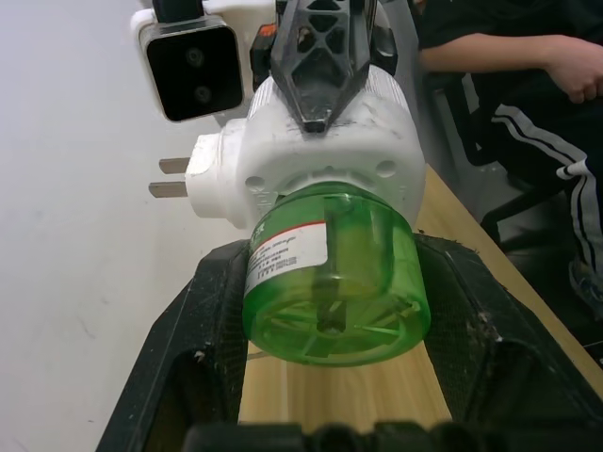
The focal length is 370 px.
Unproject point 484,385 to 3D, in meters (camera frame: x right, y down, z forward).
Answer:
(0.032, 0.028, 0.064)

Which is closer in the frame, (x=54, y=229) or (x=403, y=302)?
(x=403, y=302)

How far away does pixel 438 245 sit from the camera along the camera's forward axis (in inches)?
3.47

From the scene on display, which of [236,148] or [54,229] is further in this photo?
[54,229]

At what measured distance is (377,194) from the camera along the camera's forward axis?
0.098 metres

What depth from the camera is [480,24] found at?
0.830 meters

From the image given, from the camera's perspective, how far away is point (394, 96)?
10.4cm

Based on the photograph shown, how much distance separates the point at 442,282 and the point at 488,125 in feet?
3.209

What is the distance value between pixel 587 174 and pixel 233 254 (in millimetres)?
909

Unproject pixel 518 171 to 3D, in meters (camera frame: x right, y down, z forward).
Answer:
(0.531, -0.129, 0.894)

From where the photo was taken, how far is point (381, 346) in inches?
3.33

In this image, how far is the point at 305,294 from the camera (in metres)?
0.071

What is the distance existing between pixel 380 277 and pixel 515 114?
0.967 metres

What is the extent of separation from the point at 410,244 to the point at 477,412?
3.5cm

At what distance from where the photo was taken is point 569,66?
73.6cm

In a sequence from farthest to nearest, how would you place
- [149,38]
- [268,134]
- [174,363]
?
[149,38] → [268,134] → [174,363]

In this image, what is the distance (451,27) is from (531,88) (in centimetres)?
22.7

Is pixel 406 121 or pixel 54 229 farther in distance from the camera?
pixel 54 229

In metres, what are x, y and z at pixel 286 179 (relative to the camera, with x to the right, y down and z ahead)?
(-0.003, -0.012, 0.095)

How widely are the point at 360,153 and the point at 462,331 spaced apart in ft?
0.152

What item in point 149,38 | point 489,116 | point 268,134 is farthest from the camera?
point 489,116

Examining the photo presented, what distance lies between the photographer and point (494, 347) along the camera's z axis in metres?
0.061

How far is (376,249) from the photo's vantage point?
0.247 feet
